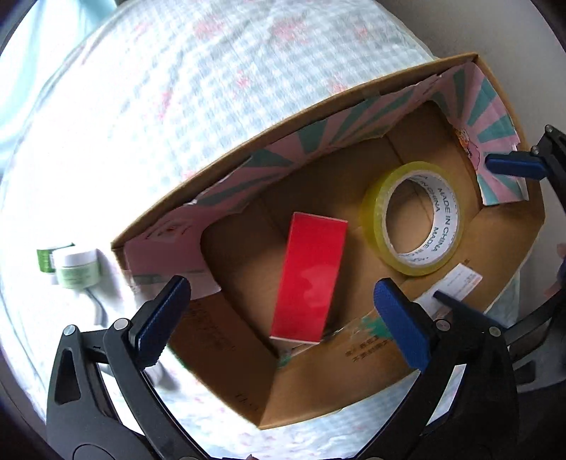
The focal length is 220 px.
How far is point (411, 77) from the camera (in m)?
0.095
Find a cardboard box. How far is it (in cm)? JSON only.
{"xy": [221, 339], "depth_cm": 14.8}
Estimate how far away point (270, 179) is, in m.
0.161
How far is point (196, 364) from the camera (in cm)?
11.1
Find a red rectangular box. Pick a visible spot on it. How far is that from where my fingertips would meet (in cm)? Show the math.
Where the fingertips would meet: pixel (282, 273), depth ≈ 13.1 cm
Red rectangular box: pixel (315, 245), depth ≈ 15.5 cm
Forward = object depth - fingertip depth = 15.5 - 13.1 = 2.4 cm
Right of the fingertips ≈ 2.4 cm
Down from the fingertips ≈ -1.4 cm
Straight-line distance = sqrt(forward^2 + right^2 + down^2) = sqrt(2.4^2 + 2.4^2 + (-1.4)^2) = 3.7 cm
